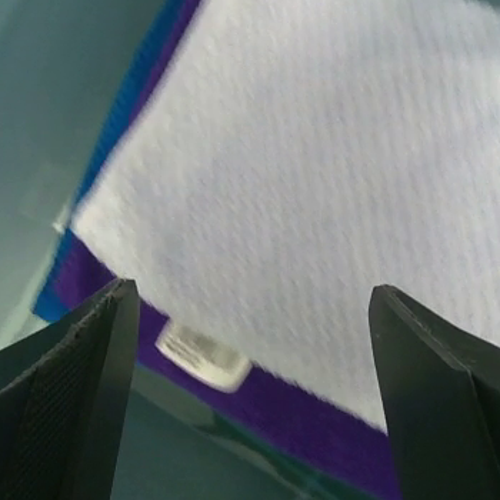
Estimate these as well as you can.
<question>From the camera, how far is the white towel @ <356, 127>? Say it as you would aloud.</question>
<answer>twenty centimetres</answer>
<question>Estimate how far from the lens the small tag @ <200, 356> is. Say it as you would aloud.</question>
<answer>nineteen centimetres</answer>
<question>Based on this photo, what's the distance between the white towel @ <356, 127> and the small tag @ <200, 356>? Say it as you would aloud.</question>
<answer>ten centimetres</answer>
